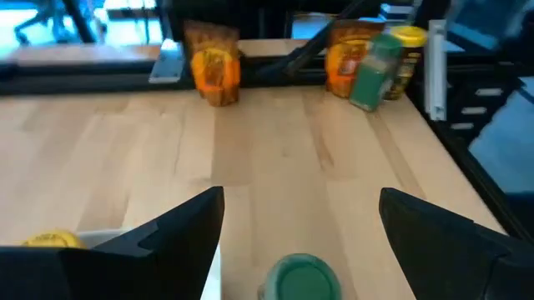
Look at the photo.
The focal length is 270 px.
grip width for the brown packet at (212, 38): 2.9 in.
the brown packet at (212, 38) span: 4.6 in.
